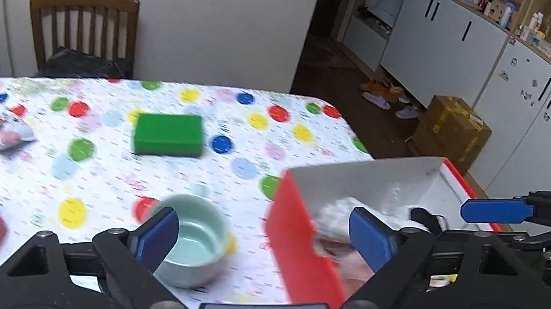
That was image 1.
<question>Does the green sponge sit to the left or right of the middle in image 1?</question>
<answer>left</answer>
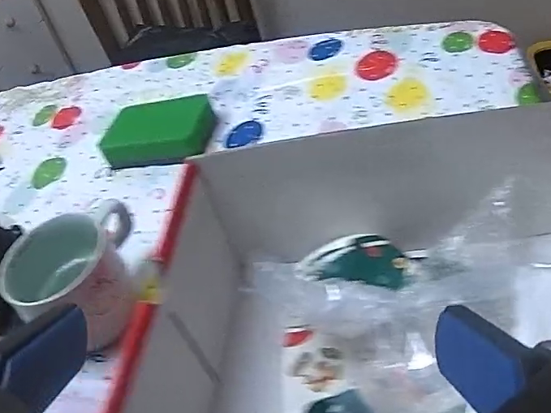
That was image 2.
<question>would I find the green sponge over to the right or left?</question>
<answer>left</answer>
